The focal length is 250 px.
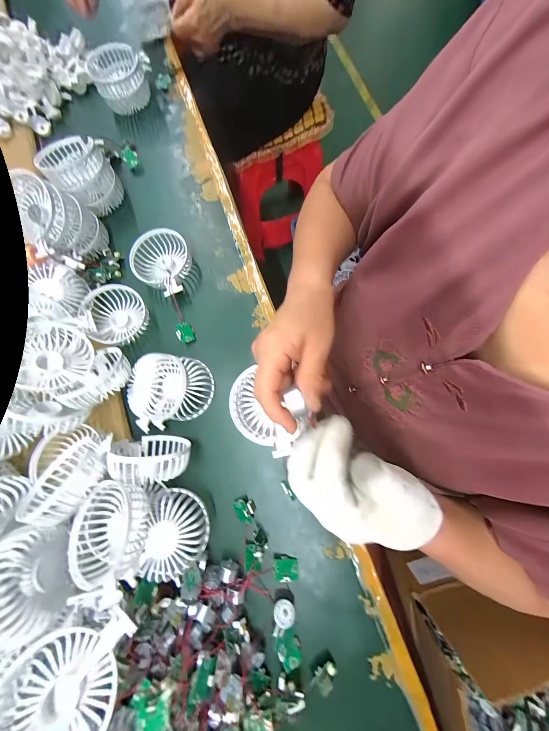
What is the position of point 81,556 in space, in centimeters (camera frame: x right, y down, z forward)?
(-20.1, 19.9, 25.7)

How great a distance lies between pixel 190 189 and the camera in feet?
1.44

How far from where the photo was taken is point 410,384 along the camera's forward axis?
0.751 feet

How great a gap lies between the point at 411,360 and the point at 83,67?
2.674ft

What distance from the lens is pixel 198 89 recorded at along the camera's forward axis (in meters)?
0.65

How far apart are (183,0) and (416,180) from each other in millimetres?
686

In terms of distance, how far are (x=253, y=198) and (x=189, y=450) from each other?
97.3 cm

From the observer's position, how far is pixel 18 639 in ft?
0.69

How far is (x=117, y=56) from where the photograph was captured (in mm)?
468

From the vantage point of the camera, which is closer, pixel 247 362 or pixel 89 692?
pixel 89 692

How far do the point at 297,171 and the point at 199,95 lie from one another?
36.3 centimetres

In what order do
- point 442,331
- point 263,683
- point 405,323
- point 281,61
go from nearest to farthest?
point 442,331
point 405,323
point 263,683
point 281,61

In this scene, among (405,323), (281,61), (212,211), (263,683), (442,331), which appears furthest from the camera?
(281,61)

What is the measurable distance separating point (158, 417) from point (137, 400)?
0.116 feet

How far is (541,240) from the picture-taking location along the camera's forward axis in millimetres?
135

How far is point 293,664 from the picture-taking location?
0.896 ft

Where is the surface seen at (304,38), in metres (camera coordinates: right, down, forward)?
(0.066, -0.724, 0.547)

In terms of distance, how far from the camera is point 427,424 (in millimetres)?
224

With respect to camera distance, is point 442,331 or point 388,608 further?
point 388,608

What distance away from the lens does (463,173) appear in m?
0.15

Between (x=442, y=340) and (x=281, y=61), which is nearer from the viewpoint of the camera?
(x=442, y=340)

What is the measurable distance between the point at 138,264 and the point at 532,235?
0.45 meters

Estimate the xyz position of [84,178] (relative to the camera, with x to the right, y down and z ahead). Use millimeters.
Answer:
(-291, -287, 379)
